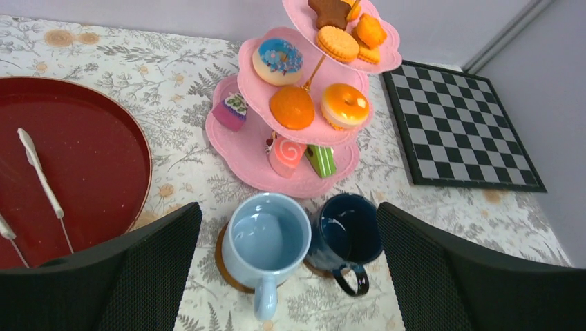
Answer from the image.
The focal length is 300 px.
Query: If the screen darkens row by row starting at the top, which of the pink pastry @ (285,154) or the dark-blue cup @ (345,246) goes dark first?
Result: The pink pastry
Query: Trimming the image from the bottom edge upward, which of the light-blue cup @ (267,237) or the pink pastry stays visible longer?
Result: The pink pastry
